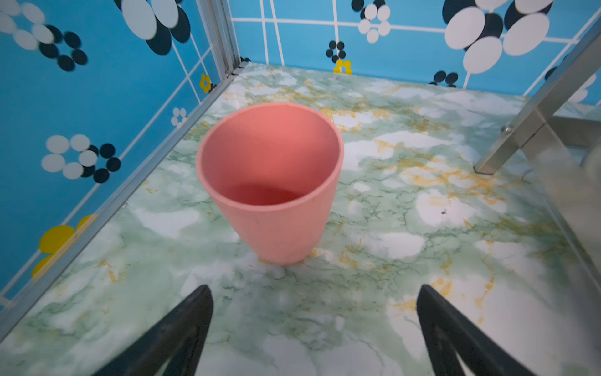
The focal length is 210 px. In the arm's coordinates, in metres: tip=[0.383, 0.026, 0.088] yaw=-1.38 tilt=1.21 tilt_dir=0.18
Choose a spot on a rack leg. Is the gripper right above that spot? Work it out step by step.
Rack leg: pixel (520, 137)
Spot straight below the gripper: (307, 329)
Error right in the picture ~ 0.213 m
Error up in the picture ~ 0.143 m
Picture right, in the arm's axes = (cos(yaw), sin(yaw)) = (cos(-1.38), sin(-1.38)) = (0.190, -0.982)
Picture up, in the arm's axes = (-sin(yaw), cos(yaw)) = (0.982, 0.190)
Move = error right * picture right + error up * picture up = 0.213 * (0.190, -0.982) + 0.143 * (0.982, 0.190) = (0.181, -0.182) m
Target = tip + move = (0.383, 0.026) + (0.181, -0.182) = (0.564, -0.156) m
Distance to move = sqrt(0.181**2 + (-0.182)**2) = 0.257 m
Lined up (within 0.02 m)? 0.257 >= 0.02, so no
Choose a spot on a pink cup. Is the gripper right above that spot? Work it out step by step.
Pink cup: pixel (269, 182)
Spot straight below the gripper: (307, 329)
Error right in the picture ~ -0.033 m
Error up in the picture ~ 0.092 m
Picture right, in the arm's axes = (cos(yaw), sin(yaw)) = (cos(-1.38), sin(-1.38)) = (0.190, -0.982)
Picture up, in the arm's axes = (-sin(yaw), cos(yaw)) = (0.982, 0.190)
Move = error right * picture right + error up * picture up = -0.033 * (0.190, -0.982) + 0.092 * (0.982, 0.190) = (0.084, 0.050) m
Target = tip + move = (0.383, 0.026) + (0.084, 0.050) = (0.467, 0.076) m
Distance to move = sqrt(0.084**2 + 0.050**2) = 0.098 m
Lined up (within 0.02 m)? 0.098 >= 0.02, so no
